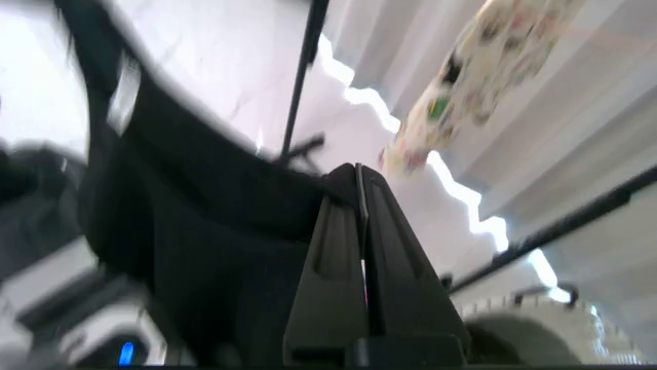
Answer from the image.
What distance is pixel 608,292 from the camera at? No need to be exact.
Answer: 1114 mm.
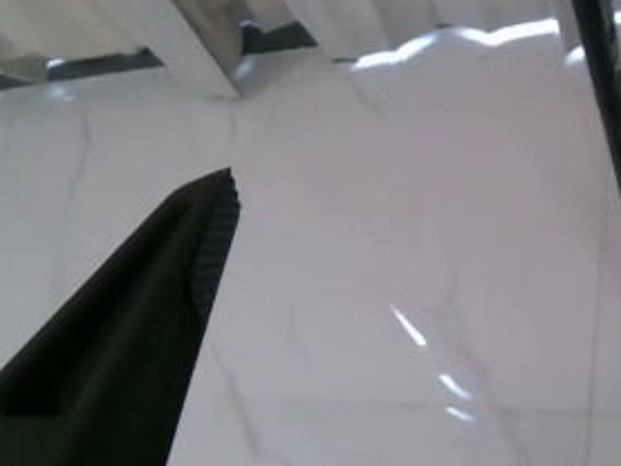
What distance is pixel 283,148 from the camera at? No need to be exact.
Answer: 1609 mm.
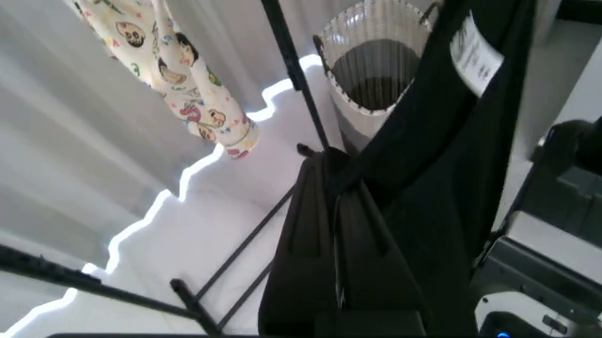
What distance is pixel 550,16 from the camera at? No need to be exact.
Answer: 1177 mm.
